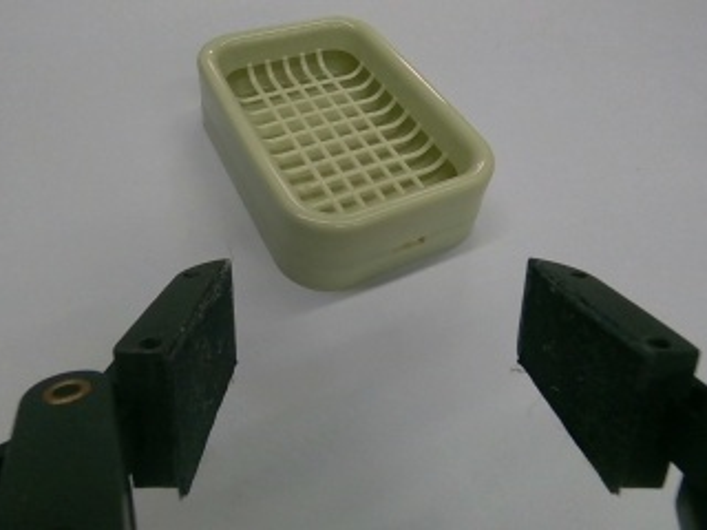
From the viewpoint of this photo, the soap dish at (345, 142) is 0.198 meters away.
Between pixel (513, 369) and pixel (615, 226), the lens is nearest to pixel (513, 369).
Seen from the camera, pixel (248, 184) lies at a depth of 0.177 meters.
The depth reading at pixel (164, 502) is 0.127 meters.
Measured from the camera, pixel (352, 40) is 0.223 meters away.
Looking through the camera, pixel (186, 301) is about 0.082 meters away.
